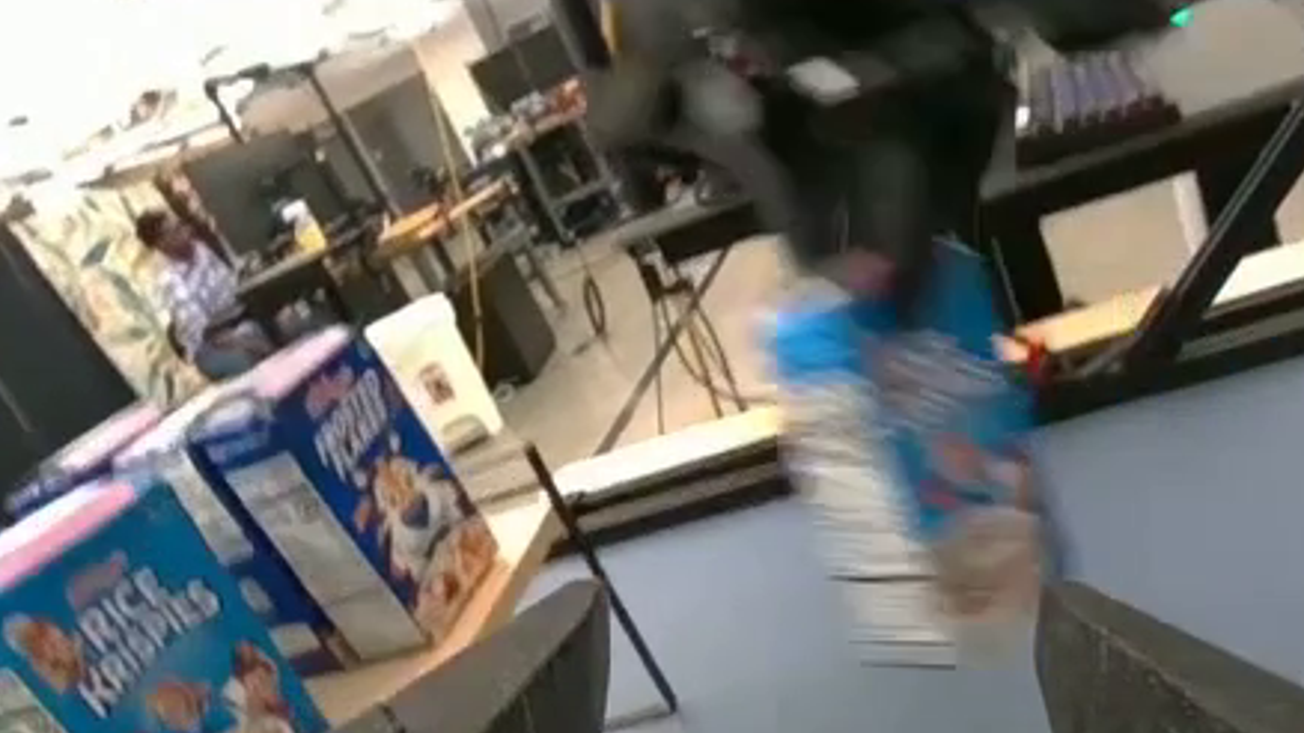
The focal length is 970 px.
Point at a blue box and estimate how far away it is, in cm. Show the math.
Position in the image: (317, 445)
Endpoints: (256, 368), (449, 626)
Size in pixels = sqrt((449 - 256)^2 + (626 - 368)^2) = 322 px
Physical size: about 12.8 cm
Depth = focal length * physical size / size in pixels = 970 * 12.8 / 322 = 38.6 cm
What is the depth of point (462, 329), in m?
4.401
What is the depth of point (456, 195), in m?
4.854
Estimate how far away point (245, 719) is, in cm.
32.0
